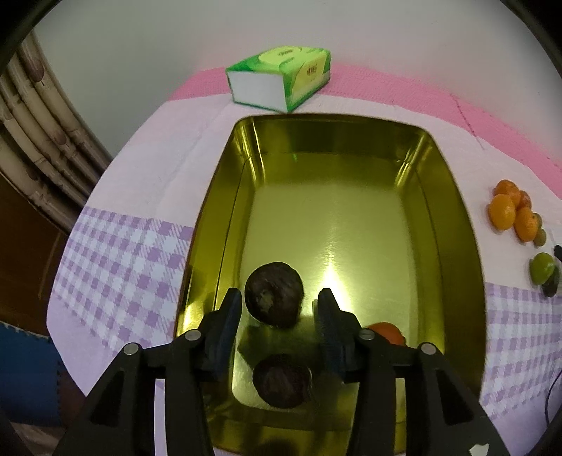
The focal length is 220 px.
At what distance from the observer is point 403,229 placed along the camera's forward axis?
0.155 metres

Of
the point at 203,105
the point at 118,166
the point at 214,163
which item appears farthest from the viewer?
the point at 203,105

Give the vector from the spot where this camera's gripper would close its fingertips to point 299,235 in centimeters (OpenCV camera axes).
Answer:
(1.5, -3.8, 3.2)

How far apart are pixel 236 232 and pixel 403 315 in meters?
0.139

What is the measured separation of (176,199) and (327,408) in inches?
8.53

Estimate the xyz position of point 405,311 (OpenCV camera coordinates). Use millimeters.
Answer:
(88, 51, 129)

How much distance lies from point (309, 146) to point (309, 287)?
12.8 centimetres

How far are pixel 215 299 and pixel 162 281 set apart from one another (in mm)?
54

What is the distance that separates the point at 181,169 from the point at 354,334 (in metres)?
0.224

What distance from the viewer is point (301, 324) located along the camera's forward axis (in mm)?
135

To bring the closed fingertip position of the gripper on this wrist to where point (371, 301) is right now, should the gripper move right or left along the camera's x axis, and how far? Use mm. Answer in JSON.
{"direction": "right", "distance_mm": 63}

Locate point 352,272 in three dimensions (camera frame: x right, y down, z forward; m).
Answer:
(0.051, 0.024, 0.146)

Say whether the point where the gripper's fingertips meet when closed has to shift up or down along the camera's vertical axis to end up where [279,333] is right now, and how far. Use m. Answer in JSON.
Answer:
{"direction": "down", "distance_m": 0.027}

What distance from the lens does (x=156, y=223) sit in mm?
183

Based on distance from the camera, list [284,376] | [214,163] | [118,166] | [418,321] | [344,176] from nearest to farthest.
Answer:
1. [284,376]
2. [418,321]
3. [344,176]
4. [214,163]
5. [118,166]

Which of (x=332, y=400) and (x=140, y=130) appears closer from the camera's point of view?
(x=332, y=400)

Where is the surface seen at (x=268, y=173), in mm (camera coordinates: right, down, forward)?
(-11, -60, 191)

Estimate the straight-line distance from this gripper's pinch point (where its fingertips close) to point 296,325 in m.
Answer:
0.025

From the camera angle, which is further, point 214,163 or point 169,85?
point 169,85

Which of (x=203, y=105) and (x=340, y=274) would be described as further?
(x=203, y=105)

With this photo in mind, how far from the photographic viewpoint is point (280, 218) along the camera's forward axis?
0.556ft

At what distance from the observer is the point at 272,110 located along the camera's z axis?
24.6cm

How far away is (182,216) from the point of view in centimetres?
18.3

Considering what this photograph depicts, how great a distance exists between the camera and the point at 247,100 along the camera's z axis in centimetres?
25.1

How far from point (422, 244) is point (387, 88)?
28.8 centimetres

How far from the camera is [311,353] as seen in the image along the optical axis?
0.126 m

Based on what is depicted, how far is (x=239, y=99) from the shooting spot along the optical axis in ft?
0.839
